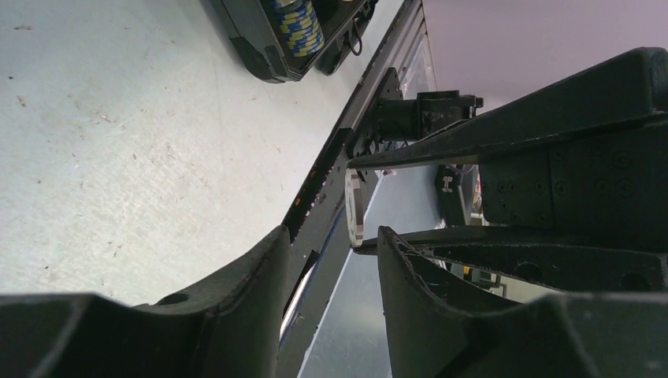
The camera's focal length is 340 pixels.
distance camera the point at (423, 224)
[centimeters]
The distance from the camera to the point at (423, 224) is 80.6 cm.
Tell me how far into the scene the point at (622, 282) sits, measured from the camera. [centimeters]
The estimated depth of the point at (622, 282) from the camera is 11.0 cm.
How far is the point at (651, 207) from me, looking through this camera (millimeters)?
The point at (651, 207) is at a depth of 112 mm.
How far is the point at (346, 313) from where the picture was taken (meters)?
From where the picture was taken, the point at (346, 313) is about 0.503 m away.
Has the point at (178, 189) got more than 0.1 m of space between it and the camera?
yes
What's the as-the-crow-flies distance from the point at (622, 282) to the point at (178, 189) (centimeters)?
Measured in 3D, the distance from the point at (622, 282) to the point at (178, 189) is 26.0 cm.
